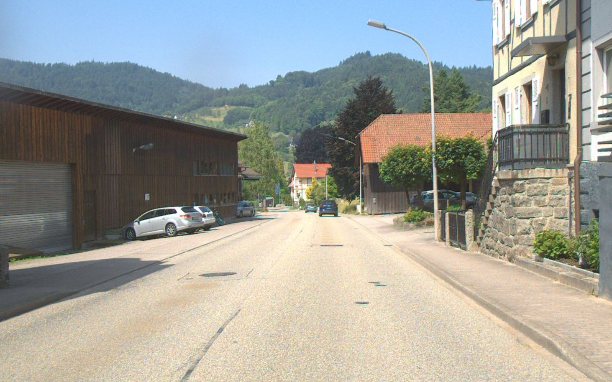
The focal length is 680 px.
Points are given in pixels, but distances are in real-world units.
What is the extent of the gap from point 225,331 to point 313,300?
2752mm

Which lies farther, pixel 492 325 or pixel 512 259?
pixel 512 259

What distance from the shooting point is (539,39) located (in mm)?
14556

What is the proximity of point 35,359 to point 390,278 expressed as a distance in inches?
312

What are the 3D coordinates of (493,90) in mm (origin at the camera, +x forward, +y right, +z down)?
(21109, 5893, -3016)

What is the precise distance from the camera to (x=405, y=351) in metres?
7.04

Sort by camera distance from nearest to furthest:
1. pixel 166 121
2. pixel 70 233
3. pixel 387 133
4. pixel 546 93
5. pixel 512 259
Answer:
1. pixel 512 259
2. pixel 546 93
3. pixel 70 233
4. pixel 166 121
5. pixel 387 133

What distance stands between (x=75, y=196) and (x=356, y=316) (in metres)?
29.2

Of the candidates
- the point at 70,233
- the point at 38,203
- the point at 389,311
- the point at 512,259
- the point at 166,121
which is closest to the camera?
the point at 389,311

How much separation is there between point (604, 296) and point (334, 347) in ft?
15.0

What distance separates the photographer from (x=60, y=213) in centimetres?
3430

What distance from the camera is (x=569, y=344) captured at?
6.89 metres

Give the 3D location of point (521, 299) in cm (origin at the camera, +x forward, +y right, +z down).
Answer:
(982, 317, 151)

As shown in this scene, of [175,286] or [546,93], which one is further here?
[546,93]

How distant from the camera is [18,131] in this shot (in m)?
30.7

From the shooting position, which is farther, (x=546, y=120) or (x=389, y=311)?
(x=546, y=120)

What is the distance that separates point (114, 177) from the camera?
3910cm

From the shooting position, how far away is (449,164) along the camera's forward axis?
923 inches

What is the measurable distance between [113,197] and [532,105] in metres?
27.6

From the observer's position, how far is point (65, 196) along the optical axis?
114ft

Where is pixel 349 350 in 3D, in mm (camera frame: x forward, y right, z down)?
(6930, 449, 1570)

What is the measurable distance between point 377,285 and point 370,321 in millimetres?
3754

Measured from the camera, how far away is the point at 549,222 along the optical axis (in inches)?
573
